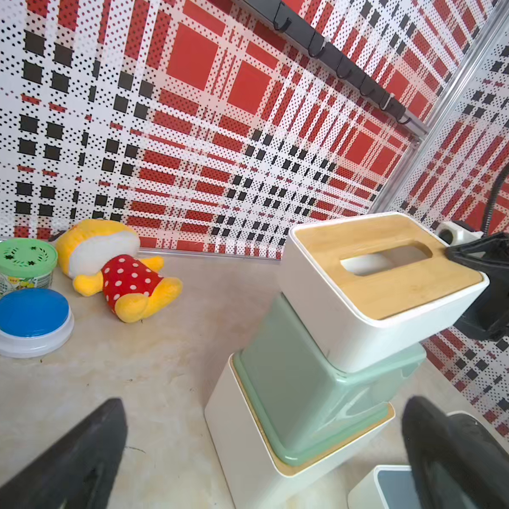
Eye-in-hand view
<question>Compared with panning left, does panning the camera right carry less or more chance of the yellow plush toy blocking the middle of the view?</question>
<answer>less</answer>
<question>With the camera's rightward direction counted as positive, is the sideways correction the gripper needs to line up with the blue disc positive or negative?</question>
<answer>negative</answer>
